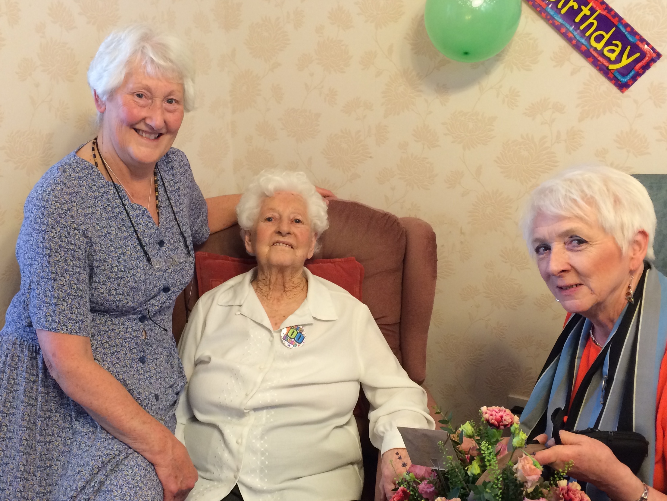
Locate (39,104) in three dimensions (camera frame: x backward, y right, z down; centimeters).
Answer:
(-181, -84, -42)

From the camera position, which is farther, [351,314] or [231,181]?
[231,181]

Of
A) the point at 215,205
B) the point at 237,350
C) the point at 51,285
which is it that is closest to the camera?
the point at 51,285

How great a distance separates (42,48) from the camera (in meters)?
1.81

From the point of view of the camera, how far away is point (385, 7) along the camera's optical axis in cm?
222

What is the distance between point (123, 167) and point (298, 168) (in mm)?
1047

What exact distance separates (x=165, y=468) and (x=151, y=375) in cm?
24

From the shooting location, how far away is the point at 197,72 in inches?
95.5

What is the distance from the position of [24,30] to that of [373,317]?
126cm

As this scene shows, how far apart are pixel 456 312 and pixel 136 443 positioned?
1304 millimetres

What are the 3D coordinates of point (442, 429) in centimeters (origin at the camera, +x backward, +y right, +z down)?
(-135, 23, 38)

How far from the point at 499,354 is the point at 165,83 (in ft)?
4.86

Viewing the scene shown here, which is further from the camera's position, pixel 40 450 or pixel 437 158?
pixel 437 158

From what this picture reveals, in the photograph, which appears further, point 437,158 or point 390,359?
point 437,158

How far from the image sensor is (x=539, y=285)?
217cm

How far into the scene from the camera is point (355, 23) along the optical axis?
2.28 metres

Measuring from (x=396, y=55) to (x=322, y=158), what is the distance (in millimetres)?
478

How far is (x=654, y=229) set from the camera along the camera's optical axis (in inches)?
51.7

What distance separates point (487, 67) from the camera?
82.7 inches

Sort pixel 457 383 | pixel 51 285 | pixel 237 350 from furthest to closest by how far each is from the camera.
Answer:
pixel 457 383 > pixel 237 350 > pixel 51 285

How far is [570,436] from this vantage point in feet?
3.62

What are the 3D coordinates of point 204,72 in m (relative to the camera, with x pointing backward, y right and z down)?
(-2.45, -0.49, -0.68)

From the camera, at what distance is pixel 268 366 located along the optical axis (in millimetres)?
1642
